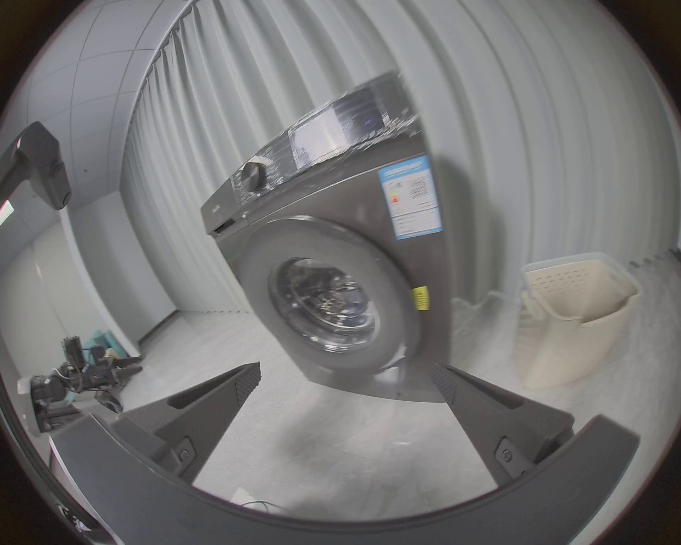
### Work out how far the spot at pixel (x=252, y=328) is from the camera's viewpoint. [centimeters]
144.9

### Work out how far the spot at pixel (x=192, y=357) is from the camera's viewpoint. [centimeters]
133.4

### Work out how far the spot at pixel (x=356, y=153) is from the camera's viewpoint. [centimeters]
23.5

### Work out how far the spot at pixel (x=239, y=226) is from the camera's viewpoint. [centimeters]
41.0

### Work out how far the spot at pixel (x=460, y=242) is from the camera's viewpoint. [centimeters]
71.5

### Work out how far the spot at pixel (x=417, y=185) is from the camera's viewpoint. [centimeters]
23.1

